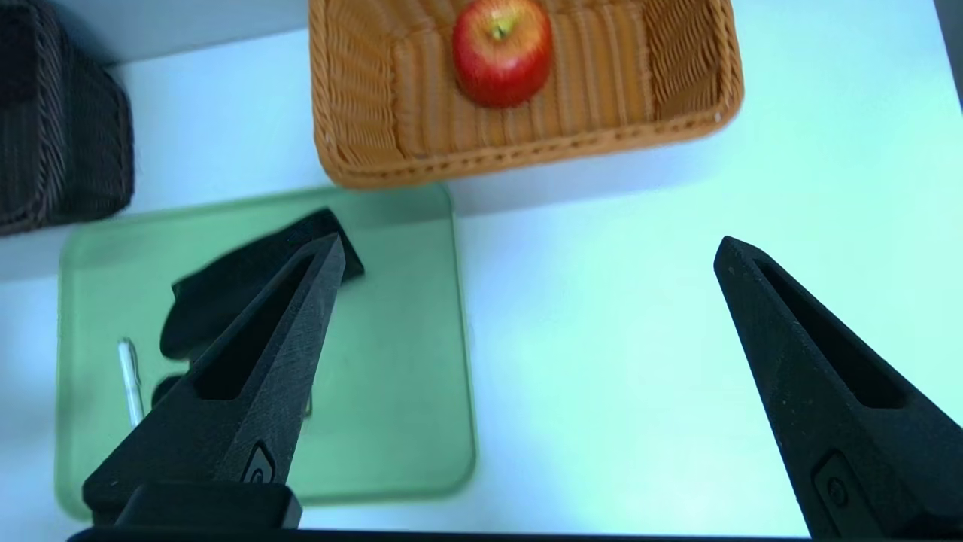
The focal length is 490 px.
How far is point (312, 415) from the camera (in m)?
0.413
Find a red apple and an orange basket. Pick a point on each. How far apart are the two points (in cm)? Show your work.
Red apple: at (502, 28), depth ≈ 35.8 cm
Orange basket: at (643, 87), depth ≈ 39.7 cm
Gap across the image ≈ 12.0 cm
Depth gap = 39.7 - 35.8 = 3.9 cm
Straight-line distance = √(gap across the image² + depth gap²) = √(12.0² + 3.9²) = 12.6 cm
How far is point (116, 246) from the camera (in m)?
0.460
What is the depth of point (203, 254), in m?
0.447
